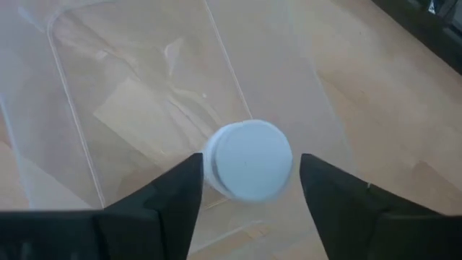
how far is the white bottle cap off the gripper centerline, left or right, in centimeters? Return JSON. Positive means right.
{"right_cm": -0.3}

Estimate the camera's range to the white bottle cap. Answer in centimeters. Return JSON.
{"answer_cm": 10.1}

